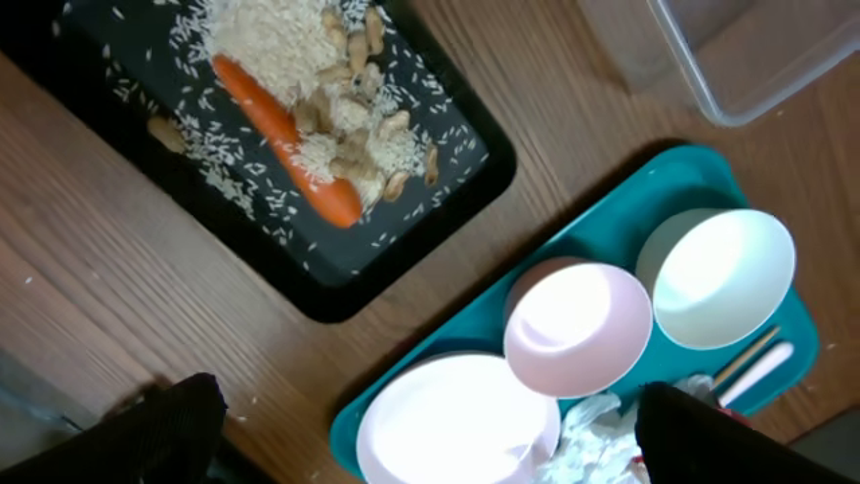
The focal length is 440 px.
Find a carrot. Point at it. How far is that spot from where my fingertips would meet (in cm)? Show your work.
Where the fingertips would meet: pixel (426, 397), depth ≈ 9.5 cm
Carrot: pixel (290, 135), depth ≈ 28.0 cm
Forward = object depth − fingertip depth = 28.0 − 9.5 = 18.5 cm
Right of the fingertips ≈ -8.9 cm
Down from the fingertips ≈ -10.3 cm
Distance = √(forward² + right² + down²) = √(18.5² + (-8.9)² + (-10.3)²) = 23.0 cm
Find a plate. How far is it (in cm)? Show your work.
Position in the image: (457, 424)
Opposite edges: (363, 418), (559, 418)
Span in the image = 559 − 363 = 196 px
Physical span ≈ 18.1 cm
Depth = focal length × physical span / span in the image = 440 × 18.1 / 196 = 40.6 cm
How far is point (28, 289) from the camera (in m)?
0.317
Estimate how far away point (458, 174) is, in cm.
32.6
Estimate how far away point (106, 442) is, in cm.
6.3
